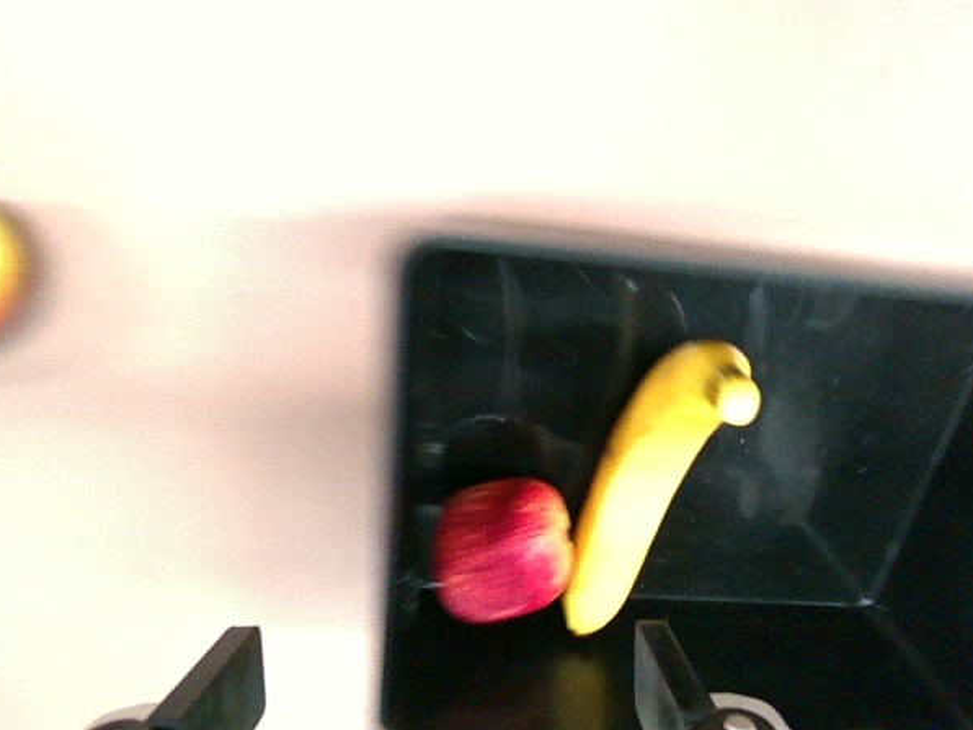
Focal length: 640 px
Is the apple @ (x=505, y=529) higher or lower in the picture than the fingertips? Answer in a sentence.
In the picture, the apple @ (x=505, y=529) appears higher than the fingertips.
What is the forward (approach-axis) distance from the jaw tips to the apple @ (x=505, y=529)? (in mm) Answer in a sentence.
Along the tool axis, the apple @ (x=505, y=529) sits beyond the tool tip by 148 millimeters.
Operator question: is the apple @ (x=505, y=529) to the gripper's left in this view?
no
